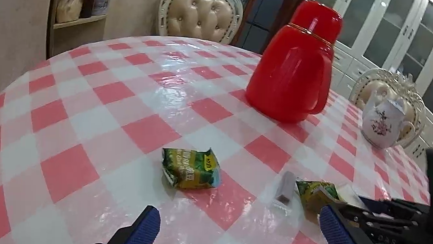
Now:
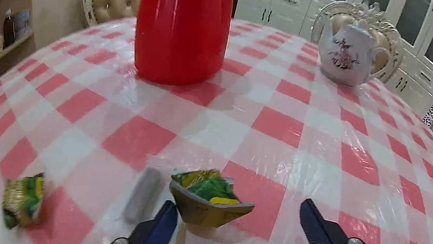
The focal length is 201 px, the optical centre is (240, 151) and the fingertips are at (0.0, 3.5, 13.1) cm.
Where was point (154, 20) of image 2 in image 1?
[277, 70]
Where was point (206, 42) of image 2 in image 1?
[308, 99]
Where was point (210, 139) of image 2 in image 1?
[311, 165]
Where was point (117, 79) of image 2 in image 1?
[234, 100]
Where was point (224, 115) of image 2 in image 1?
[313, 151]
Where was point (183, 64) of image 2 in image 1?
[290, 108]
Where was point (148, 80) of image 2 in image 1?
[258, 110]
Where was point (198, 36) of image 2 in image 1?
[305, 93]
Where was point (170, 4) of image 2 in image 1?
[292, 63]
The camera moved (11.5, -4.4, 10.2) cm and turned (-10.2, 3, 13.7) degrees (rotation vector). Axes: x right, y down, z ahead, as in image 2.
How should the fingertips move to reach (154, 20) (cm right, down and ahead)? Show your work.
Match in image 1: (277, 70)
Lens distortion: too large to triangulate
Depth by eye ≈ 18.5 cm
Right of the camera ≈ -10.3 cm
Down from the camera ≈ -15.6 cm
Offset = (right, down, depth) − fingertips = (-10.3, -15.6, 18.5) − (0.0, 3.5, 13.1) = (-10.3, -19.1, 5.4) cm
Is that point where the fingertips would close? no
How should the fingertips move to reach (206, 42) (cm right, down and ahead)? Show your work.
Match in image 1: (308, 99)
Lens distortion: too large to triangulate
Depth by eye ≈ 21.6 cm
Right of the camera ≈ -4.1 cm
Down from the camera ≈ -13.2 cm
Offset = (right, down, depth) − fingertips = (-4.1, -13.2, 21.6) − (0.0, 3.5, 13.1) = (-4.1, -16.7, 8.5) cm
Is that point where the fingertips would close? no
